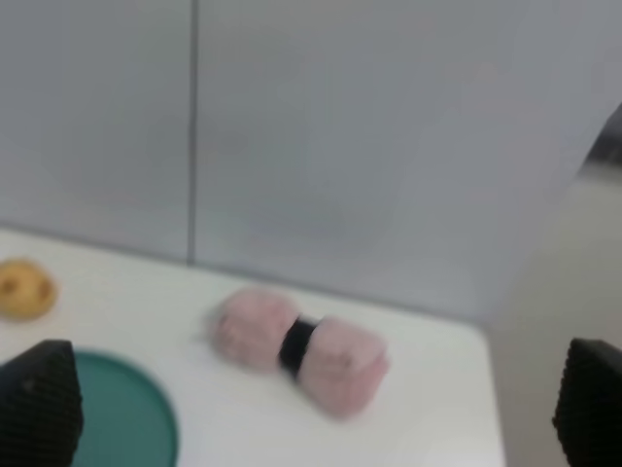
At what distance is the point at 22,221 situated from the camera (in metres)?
0.770

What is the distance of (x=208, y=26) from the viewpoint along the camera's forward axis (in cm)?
56.3

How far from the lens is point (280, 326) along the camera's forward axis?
63.9 centimetres

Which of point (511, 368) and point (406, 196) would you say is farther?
point (511, 368)

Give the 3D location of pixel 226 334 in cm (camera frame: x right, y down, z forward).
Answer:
(-9.3, 10.7, 63.7)

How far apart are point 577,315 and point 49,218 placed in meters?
0.842

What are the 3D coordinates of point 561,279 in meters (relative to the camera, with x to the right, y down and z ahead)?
(0.404, 0.074, 0.972)

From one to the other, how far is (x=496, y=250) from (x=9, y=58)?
57.6cm

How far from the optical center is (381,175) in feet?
2.158

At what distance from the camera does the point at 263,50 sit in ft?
1.879

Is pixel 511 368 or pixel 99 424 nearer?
pixel 99 424

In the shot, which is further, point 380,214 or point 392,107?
point 380,214

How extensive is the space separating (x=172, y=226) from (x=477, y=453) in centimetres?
44.7

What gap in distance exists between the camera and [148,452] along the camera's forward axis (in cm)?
57.2

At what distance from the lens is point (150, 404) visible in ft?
1.993

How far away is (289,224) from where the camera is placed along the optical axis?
723mm

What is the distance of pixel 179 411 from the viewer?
62.1 cm

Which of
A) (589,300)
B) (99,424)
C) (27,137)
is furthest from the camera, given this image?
(589,300)

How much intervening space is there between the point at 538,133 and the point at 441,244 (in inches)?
7.01

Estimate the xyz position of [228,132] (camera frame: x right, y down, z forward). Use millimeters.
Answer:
(-91, -110, 642)

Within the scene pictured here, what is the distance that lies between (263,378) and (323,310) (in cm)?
13.8

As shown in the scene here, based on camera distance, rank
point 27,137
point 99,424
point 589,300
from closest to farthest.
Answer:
point 99,424
point 27,137
point 589,300

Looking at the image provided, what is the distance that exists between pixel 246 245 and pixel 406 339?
0.788 feet
